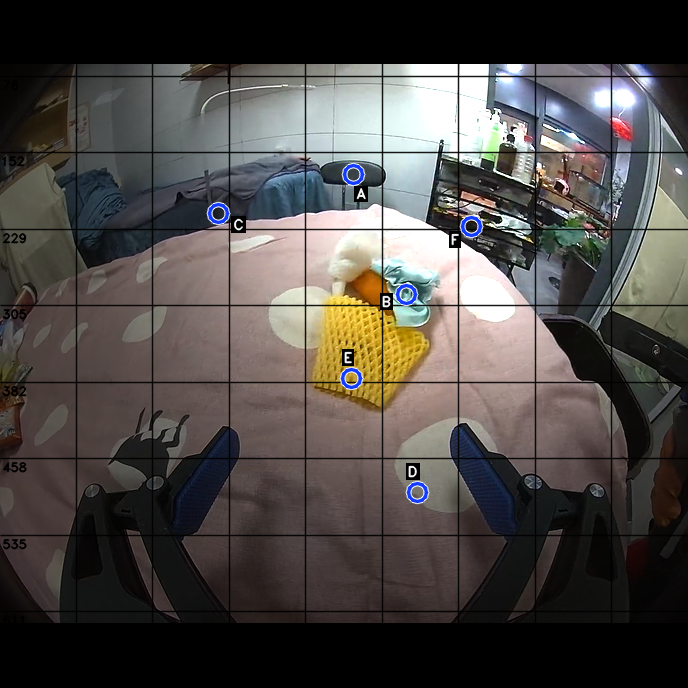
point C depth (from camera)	29.0 inches
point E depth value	8.2 inches
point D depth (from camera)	5.2 inches
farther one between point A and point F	point A
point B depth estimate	8.5 inches
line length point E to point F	25.6 inches
